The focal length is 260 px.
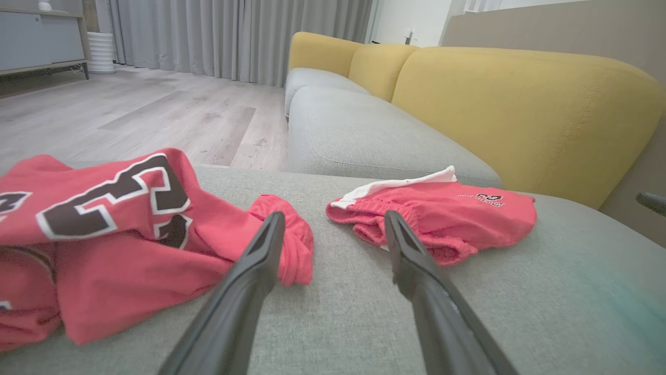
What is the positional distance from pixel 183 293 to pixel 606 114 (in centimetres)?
88.1

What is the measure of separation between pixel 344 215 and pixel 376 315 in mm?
105

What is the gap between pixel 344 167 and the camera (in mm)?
580

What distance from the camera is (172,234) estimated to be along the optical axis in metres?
0.17

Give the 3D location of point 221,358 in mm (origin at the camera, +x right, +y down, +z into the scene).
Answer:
(-25, 35, 55)

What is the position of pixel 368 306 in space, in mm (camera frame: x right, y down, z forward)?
(27, 81, 193)

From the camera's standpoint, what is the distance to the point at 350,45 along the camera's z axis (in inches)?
97.21

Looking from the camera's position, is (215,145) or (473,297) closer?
(473,297)

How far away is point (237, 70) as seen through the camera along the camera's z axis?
3170 mm

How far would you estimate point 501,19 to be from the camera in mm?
1182

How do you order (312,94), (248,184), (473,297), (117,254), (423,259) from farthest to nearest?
(312,94), (248,184), (473,297), (117,254), (423,259)

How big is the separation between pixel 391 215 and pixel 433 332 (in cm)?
4.8

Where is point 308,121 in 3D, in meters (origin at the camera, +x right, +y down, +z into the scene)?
(-0.082, -0.255, 0.831)

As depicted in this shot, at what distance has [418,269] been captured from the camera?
7.5cm

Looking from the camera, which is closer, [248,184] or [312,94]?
[248,184]

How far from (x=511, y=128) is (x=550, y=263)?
605mm

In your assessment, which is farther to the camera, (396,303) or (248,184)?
(248,184)

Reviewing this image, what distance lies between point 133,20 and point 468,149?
3720 mm

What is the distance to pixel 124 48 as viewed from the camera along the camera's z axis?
9.196ft

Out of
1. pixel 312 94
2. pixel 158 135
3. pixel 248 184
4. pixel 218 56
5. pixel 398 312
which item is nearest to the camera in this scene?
pixel 398 312

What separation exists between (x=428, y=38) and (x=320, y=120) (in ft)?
4.92

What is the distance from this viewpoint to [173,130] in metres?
1.41

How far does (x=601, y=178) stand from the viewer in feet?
2.18
